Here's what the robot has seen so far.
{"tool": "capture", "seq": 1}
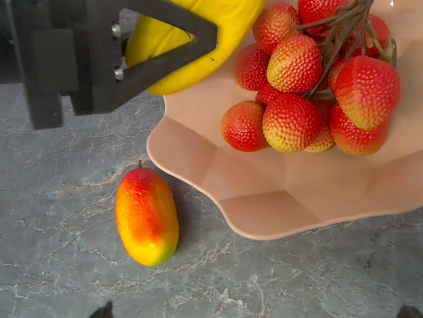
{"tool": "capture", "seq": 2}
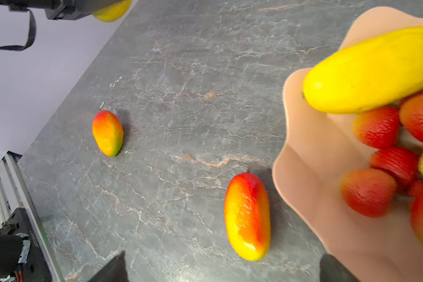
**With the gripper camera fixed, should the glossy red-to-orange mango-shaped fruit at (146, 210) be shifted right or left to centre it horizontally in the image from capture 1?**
right

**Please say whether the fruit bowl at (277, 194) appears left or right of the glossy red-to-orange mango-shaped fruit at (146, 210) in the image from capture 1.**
right

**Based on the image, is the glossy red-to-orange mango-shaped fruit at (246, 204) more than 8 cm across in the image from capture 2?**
no

